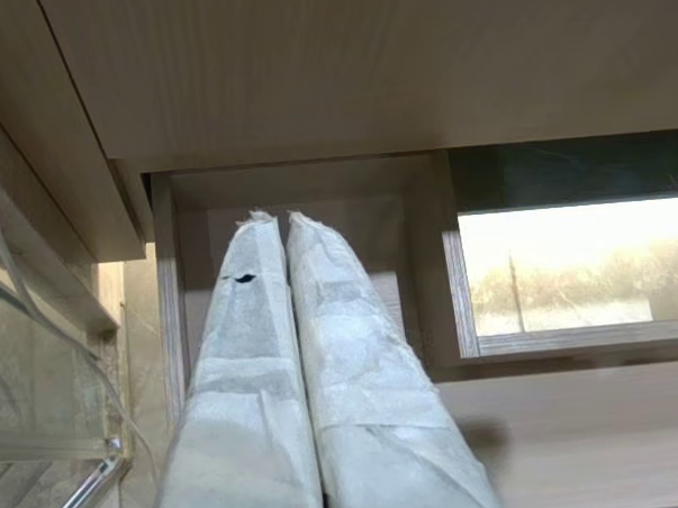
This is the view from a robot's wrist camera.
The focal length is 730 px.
Q: How far into the scene is the spot at column 144, row 424, counting from the camera? No need to be exact.
A: 0.97 m
Q: What distance separates the spot at column 605, row 9 from the camera? No need to be exact.
A: 0.44 m
Q: Tell me how far into the scene the spot at column 579, row 90 sits, measured from the camera. No need to be exact.
A: 0.56 m
Q: distance from the spot at column 461, row 142 to the spot at column 605, row 9? No need to be exact.
A: 0.21 m
Q: what's the real distance the spot at column 318, row 110 to the spot at column 144, row 424
No need to be exact.
A: 0.62 m
